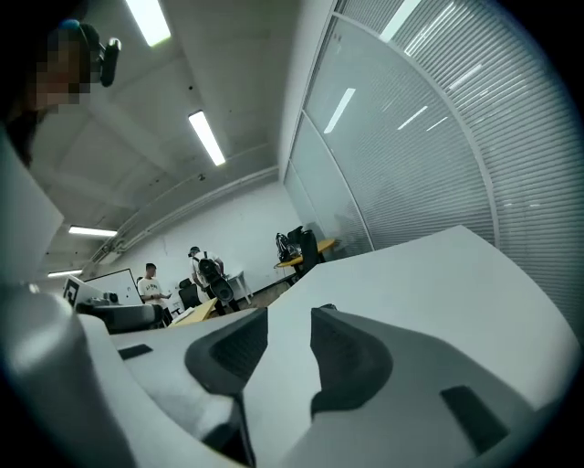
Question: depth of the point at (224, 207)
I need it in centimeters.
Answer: 307.8 cm.

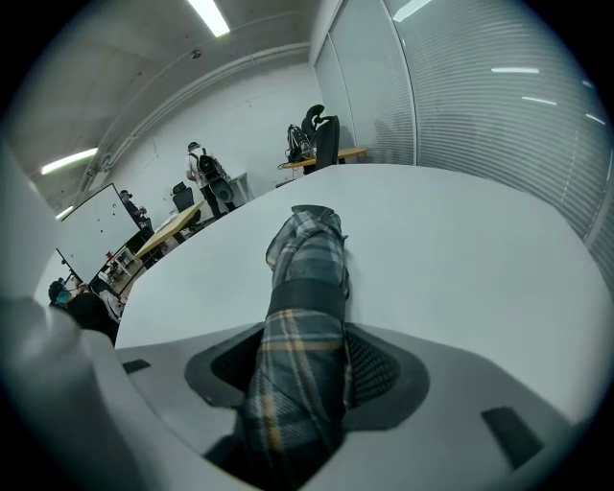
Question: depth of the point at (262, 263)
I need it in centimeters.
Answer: 19.5 cm.

